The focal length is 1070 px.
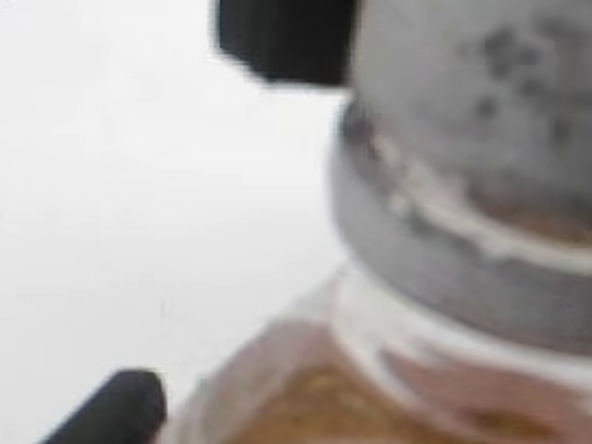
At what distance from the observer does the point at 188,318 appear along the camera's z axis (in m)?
0.384

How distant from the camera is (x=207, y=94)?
559 millimetres

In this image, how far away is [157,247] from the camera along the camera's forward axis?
0.426 m

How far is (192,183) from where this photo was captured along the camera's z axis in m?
0.472

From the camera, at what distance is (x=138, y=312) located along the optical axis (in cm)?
38.7

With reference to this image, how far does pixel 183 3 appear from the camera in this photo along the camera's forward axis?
67.8 cm

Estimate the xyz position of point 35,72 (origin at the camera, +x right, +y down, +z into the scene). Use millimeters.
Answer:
(-133, -77, 566)

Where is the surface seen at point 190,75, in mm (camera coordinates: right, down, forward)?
(-56, -79, 580)

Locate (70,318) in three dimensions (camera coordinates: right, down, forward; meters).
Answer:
(-0.076, 0.032, 0.383)

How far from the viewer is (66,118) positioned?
52.2 cm

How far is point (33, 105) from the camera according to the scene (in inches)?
20.95

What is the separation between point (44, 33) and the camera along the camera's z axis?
615 millimetres
